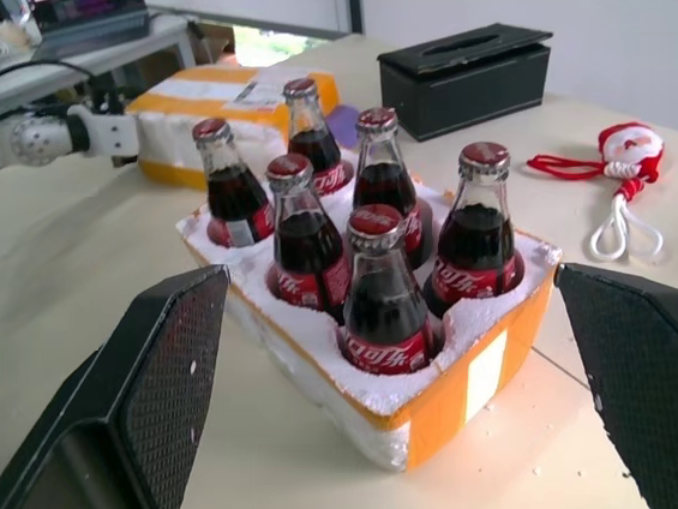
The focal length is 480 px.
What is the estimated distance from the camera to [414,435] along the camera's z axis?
0.269 metres

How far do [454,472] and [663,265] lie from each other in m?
0.258

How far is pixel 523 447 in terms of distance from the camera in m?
0.317

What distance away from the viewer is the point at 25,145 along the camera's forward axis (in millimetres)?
504

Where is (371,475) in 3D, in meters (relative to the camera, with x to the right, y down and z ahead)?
(0.021, 0.145, 0.313)

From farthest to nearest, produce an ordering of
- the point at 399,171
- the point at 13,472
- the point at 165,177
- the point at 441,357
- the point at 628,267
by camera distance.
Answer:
the point at 165,177, the point at 628,267, the point at 399,171, the point at 441,357, the point at 13,472

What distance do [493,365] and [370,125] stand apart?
0.560ft

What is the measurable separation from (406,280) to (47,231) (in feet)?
1.740

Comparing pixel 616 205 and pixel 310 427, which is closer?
pixel 310 427

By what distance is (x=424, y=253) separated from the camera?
1.191 ft

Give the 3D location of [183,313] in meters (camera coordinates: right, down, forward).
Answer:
(-0.025, 0.009, 0.075)

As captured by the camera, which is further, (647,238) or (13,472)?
(647,238)

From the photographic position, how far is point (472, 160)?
258mm

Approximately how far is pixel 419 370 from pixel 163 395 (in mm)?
220

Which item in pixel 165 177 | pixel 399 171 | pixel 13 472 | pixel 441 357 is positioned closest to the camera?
pixel 13 472

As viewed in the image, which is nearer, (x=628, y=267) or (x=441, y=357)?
(x=441, y=357)

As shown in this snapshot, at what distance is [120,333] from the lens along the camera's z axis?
0.067 m

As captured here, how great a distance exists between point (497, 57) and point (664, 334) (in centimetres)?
64.7

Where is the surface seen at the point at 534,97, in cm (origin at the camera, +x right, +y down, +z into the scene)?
(28.0, -22.5, 68.8)

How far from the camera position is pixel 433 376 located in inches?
9.98

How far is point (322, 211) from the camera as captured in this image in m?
0.300

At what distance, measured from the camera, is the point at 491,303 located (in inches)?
11.22
